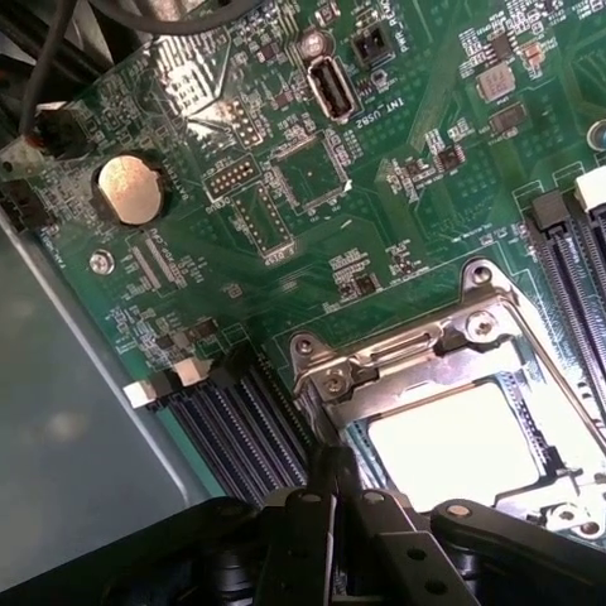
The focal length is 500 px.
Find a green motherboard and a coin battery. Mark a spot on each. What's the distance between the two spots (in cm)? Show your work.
Green motherboard: pixel (419, 114), depth ≈ 12.6 cm
Coin battery: pixel (129, 190), depth ≈ 14.4 cm
Offset in the image plane ≈ 8.1 cm
Depth offset = 14.4 - 12.6 = 1.8 cm
Straight-line distance = √(offset in the image plane² + depth offset²) = √(8.1² + 1.8²) = 8.3 cm
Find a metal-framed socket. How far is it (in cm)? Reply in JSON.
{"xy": [394, 365], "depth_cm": 14.8}
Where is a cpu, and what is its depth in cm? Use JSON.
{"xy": [465, 442], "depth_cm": 15.0}
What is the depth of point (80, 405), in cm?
15.4
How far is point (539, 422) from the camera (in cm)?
14.7
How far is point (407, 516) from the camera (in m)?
0.098
